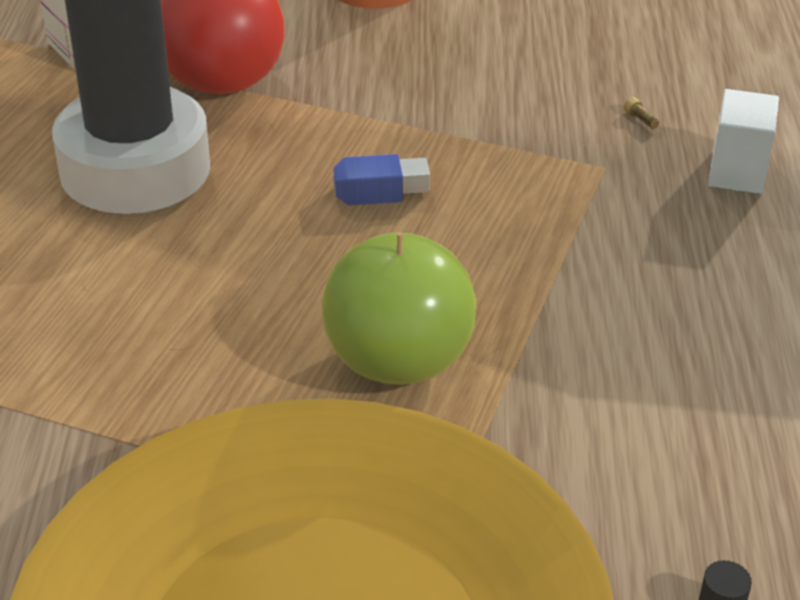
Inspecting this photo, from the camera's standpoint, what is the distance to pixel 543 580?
543mm

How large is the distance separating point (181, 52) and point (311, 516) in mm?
311

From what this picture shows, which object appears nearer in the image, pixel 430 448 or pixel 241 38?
pixel 430 448

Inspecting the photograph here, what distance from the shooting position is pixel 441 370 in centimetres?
62.8

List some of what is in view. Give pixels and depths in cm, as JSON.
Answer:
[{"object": "block", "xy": [743, 141], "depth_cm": 73.8}, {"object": "bolt", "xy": [640, 112], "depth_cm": 80.2}]

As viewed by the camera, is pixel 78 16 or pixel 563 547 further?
pixel 78 16

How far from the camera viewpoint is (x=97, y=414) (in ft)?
2.061

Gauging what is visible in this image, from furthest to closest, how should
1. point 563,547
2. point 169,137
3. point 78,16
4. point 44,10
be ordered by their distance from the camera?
1. point 44,10
2. point 169,137
3. point 78,16
4. point 563,547

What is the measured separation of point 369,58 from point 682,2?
0.207 metres

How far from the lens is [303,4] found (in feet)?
2.966

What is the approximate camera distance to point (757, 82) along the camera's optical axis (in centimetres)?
84.0

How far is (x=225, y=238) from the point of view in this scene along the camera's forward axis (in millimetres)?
723

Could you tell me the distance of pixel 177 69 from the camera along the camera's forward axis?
79.5cm

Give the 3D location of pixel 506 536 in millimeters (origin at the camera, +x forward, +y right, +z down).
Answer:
(560, 41, 91)

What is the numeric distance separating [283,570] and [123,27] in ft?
0.905

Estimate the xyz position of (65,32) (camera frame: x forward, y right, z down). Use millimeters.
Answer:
(830, -190, -152)

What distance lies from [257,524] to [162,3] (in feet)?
1.105

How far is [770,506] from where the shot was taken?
23.32 inches
